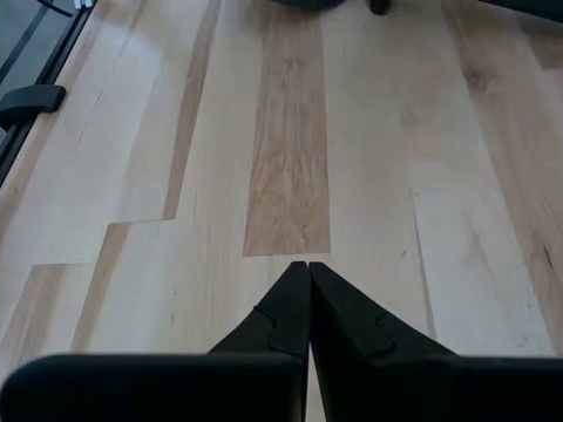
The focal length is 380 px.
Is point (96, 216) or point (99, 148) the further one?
point (99, 148)

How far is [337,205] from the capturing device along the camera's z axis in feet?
0.68

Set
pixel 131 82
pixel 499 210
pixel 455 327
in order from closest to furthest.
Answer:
pixel 455 327
pixel 499 210
pixel 131 82

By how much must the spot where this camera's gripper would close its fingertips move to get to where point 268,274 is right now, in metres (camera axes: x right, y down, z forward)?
(-0.015, 0.014, 0.085)

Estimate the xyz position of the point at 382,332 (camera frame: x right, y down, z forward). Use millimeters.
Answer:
(17, 20, 65)

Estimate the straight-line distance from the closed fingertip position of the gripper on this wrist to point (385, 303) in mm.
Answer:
81

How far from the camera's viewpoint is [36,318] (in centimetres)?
20.4

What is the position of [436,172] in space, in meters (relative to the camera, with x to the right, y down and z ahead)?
(0.084, -0.021, 0.208)

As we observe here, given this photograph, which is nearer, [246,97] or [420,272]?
[420,272]

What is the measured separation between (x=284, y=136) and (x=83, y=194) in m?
0.14

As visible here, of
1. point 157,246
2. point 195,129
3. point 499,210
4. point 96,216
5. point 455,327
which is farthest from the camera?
point 195,129

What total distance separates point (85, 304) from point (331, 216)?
5.58 inches

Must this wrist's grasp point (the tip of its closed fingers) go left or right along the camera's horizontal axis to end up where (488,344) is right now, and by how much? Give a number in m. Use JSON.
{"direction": "right", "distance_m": 0.078}

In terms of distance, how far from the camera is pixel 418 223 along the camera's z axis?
0.20 m

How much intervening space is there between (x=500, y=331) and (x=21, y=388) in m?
0.18

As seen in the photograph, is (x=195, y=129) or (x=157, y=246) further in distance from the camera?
(x=195, y=129)

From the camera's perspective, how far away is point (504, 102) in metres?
0.23

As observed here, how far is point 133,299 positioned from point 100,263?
0.04 metres

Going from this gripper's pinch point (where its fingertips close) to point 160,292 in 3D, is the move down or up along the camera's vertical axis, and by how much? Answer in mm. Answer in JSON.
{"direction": "down", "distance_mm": 24}

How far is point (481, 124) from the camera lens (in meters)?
0.22

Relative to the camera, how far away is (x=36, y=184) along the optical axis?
0.855ft

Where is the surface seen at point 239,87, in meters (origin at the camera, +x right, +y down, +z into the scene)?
(-0.030, -0.090, 0.276)

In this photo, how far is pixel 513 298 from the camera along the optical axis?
0.17 meters

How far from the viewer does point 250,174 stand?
0.23 m

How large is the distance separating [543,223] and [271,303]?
6.56 inches

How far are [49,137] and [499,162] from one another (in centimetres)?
30.5

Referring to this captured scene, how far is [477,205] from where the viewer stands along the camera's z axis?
0.19 meters
